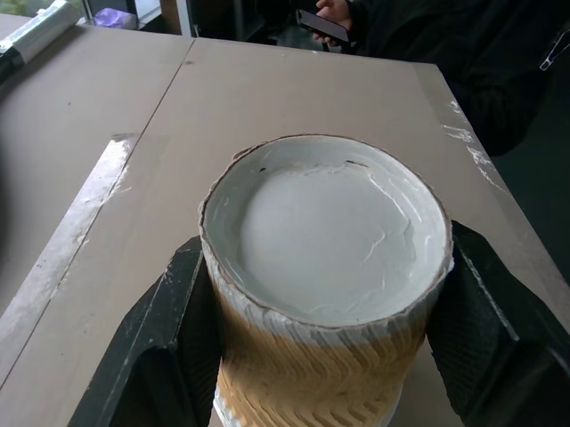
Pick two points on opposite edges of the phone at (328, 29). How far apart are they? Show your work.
Actual size ≈ 14.1 cm
Endpoints: (297, 16), (347, 37)
Apparent size = √((347 − 297)² + (37 − 16)²) = 54 px
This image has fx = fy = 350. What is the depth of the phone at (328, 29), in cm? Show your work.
Depth = focal length × actual size ÷ apparent size = 350 × 14.1 ÷ 54 = 91.4 cm
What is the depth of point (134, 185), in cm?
31.7
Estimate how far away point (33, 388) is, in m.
0.198
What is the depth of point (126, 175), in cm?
32.6
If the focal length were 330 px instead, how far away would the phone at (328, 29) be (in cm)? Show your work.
Depth = focal length × actual size ÷ apparent size = 330 × 14.1 ÷ 54 = 86.2 cm
